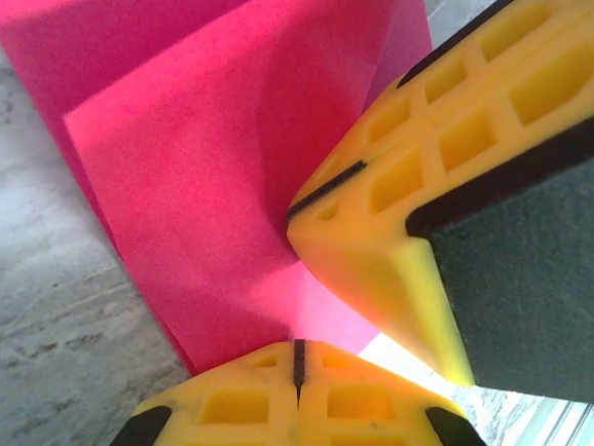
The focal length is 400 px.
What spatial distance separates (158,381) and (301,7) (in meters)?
0.079

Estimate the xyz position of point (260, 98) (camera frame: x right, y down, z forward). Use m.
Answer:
(-0.007, -0.024, 0.078)

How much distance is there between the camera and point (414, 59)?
0.339ft

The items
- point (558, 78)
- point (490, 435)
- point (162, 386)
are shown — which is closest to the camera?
point (558, 78)

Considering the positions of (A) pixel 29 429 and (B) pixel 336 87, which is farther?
(B) pixel 336 87

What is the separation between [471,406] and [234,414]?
0.121 meters

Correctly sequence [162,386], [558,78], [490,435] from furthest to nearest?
[490,435], [162,386], [558,78]

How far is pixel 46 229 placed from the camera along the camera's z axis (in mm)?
61

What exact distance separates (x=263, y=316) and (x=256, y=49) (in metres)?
0.054

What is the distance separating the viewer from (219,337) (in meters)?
0.081

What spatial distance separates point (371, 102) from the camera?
9.7 centimetres

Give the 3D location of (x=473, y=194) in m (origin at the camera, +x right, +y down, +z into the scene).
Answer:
(0.020, -0.003, 0.046)

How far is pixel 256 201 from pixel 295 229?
11mm

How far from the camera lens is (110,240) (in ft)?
0.219

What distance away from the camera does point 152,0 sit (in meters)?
0.063

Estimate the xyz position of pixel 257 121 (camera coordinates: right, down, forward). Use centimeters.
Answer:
(-0.8, -2.0, 7.9)

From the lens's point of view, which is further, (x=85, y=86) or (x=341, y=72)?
(x=341, y=72)

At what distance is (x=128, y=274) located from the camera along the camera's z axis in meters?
0.070

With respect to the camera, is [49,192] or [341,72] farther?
[341,72]

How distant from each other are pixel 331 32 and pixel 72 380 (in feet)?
0.273

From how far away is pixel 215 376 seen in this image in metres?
0.072

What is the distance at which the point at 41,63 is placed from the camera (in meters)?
0.056
